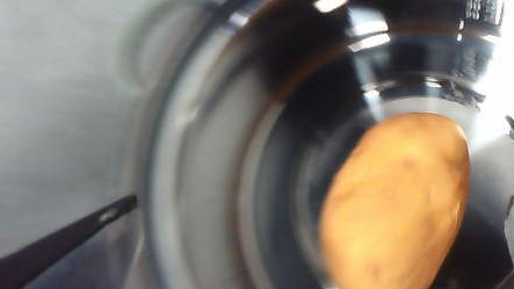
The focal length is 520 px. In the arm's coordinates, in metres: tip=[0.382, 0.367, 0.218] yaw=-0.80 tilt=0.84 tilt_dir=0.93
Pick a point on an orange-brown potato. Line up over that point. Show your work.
Orange-brown potato: pixel (395, 208)
Going straight down, the gripper lands at: (361, 270)
Error right in the picture ≈ 0.016 m
Error up in the picture ≈ 0.024 m
Picture right, in the arm's axes = (cos(yaw), sin(yaw)) = (cos(-0.80), sin(-0.80)) = (0.697, -0.717)
Picture up, in the arm's axes = (-sin(yaw), cos(yaw)) = (0.717, 0.697)
Move = error right · picture right + error up · picture up = 0.016 · (0.697, -0.717) + 0.024 · (0.717, 0.697) = (0.028, 0.005) m
Target = tip + move = (0.382, 0.367) + (0.028, 0.005) = (0.410, 0.372) m
Length of the move = √(0.028² + 0.005²) = 0.028 m
Lined up before moving (within 0.02 m)? 0.028 ≥ 0.02, so no
